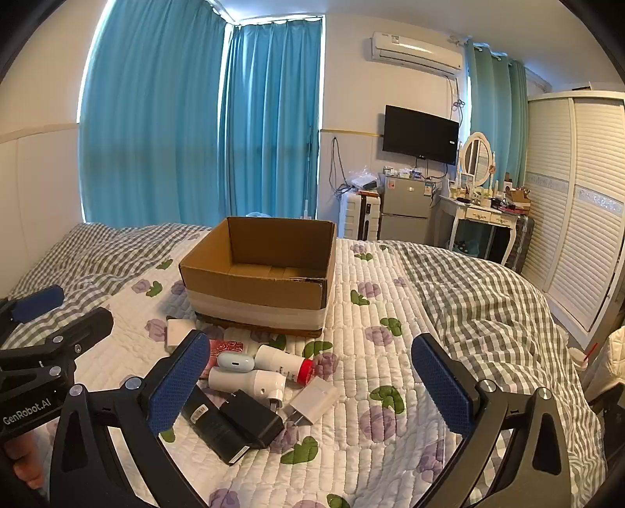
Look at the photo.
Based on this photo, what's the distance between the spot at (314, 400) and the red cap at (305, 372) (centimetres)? roughly 4.0 cm
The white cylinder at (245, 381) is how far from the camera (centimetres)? roughly 25.6 cm
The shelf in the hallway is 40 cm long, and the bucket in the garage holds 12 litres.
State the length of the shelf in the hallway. The shelf in the hallway is 40 cm long.
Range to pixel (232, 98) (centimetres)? roughly 182.0 cm
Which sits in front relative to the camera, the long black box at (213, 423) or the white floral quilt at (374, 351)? the long black box
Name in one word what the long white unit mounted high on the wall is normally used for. Cooling
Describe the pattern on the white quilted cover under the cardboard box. Purple flowers and green leaves
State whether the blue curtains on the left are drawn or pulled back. Drawn closed
